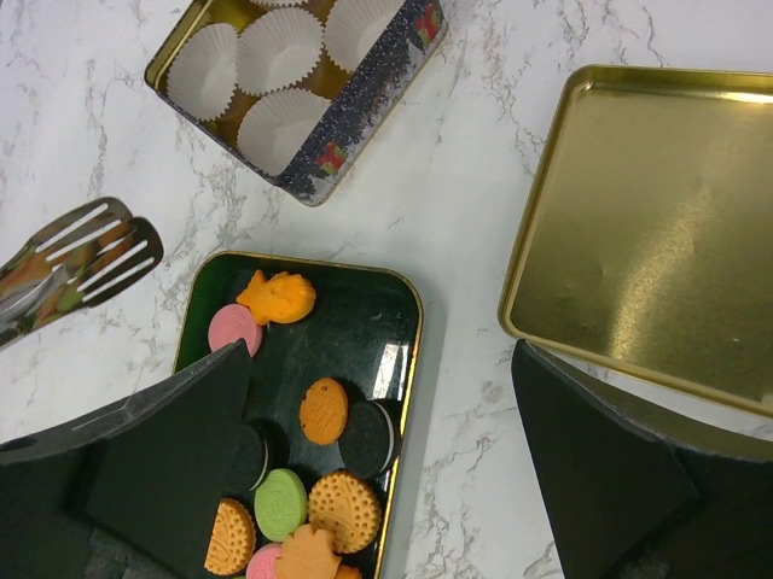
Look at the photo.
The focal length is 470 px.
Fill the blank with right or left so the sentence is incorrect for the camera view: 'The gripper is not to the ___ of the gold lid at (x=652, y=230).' left
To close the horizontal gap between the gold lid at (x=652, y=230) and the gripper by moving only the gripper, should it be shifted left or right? right
